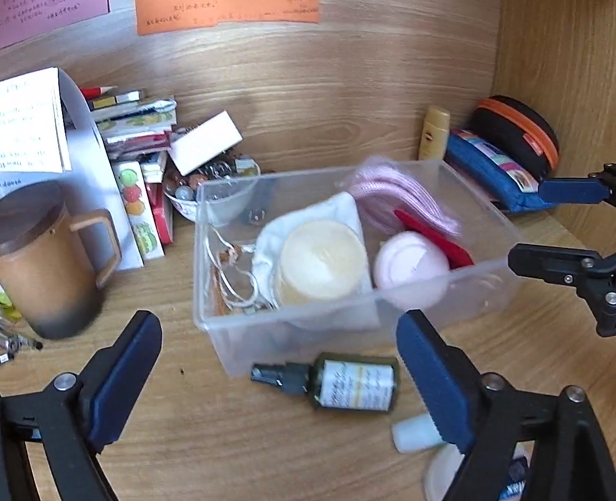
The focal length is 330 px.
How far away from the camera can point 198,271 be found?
0.658 ft

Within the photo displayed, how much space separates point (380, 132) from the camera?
441mm

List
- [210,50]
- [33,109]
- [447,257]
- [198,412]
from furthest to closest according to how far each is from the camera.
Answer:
1. [210,50]
2. [447,257]
3. [198,412]
4. [33,109]

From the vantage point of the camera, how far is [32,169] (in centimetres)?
16.0

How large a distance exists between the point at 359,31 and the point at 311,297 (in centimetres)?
33.9

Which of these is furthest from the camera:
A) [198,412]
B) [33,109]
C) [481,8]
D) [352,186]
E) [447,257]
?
[481,8]

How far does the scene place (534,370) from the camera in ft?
0.72

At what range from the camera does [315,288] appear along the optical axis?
0.19m

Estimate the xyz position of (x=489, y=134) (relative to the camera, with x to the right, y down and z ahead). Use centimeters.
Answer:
(27.1, -16.4, 40.6)

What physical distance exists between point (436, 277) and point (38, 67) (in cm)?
43.9

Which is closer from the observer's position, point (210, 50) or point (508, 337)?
point (508, 337)

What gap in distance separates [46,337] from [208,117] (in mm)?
297

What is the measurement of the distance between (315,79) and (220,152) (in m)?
0.16

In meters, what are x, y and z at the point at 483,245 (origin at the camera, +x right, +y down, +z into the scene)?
(0.170, -0.002, 0.282)

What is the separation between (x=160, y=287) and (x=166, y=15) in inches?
11.23

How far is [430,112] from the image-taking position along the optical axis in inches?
16.14

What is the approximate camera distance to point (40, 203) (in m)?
0.18

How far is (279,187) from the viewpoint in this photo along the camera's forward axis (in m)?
0.31

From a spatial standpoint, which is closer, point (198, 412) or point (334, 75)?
point (198, 412)

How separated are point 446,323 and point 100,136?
31.9 centimetres

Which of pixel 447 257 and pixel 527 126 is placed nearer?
pixel 447 257

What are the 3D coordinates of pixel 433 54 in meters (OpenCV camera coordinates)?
(0.188, -0.276, 0.383)

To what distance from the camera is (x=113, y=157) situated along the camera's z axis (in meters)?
0.23
